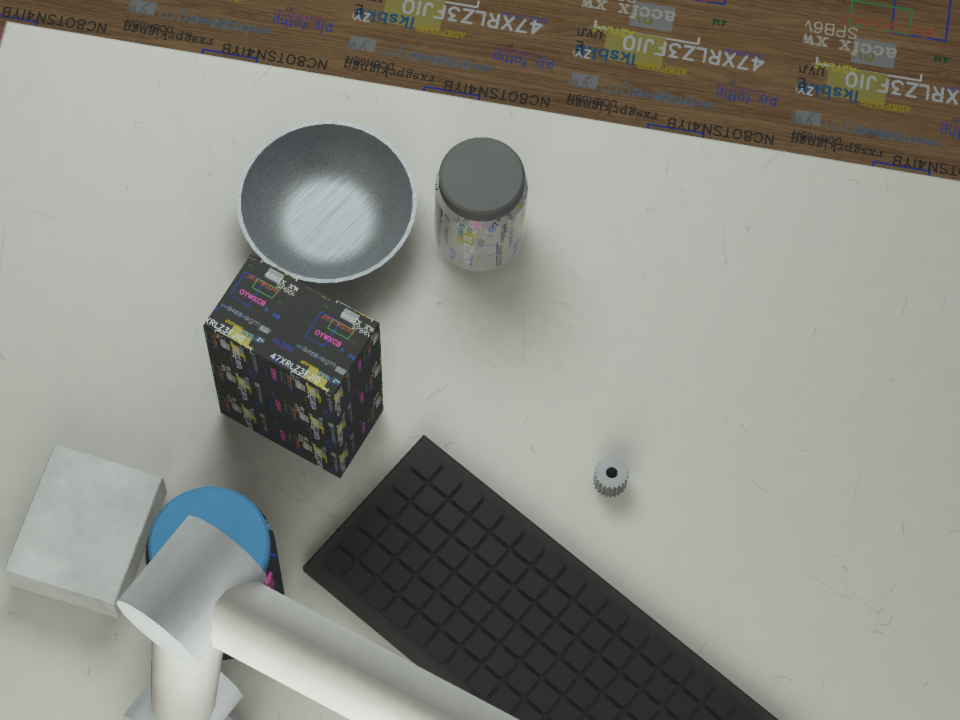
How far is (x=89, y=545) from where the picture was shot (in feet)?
5.873

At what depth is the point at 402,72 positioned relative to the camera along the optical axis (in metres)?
2.692

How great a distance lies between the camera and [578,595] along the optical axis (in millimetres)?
1803

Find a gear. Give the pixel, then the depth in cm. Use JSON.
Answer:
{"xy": [610, 483], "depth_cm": 182.9}

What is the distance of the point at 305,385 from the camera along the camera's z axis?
5.603ft

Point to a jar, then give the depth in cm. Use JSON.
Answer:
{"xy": [480, 204], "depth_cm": 182.1}

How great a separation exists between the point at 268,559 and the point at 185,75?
1.477 ft

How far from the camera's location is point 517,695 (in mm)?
1776

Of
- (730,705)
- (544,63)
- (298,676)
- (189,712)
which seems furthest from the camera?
(544,63)

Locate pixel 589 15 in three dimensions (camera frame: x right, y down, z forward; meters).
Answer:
(0.115, -0.362, 2.722)

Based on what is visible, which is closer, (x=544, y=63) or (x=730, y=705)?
(x=730, y=705)

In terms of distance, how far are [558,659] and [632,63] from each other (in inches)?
41.58

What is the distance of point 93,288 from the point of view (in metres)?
1.899

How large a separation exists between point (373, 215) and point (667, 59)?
85.5cm

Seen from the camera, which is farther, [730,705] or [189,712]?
[730,705]

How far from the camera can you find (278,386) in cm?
174.0

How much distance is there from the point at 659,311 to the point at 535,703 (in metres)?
0.315

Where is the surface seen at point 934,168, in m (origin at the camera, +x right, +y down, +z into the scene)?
(0.467, -0.197, 2.662)

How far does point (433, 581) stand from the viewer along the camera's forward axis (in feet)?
5.912
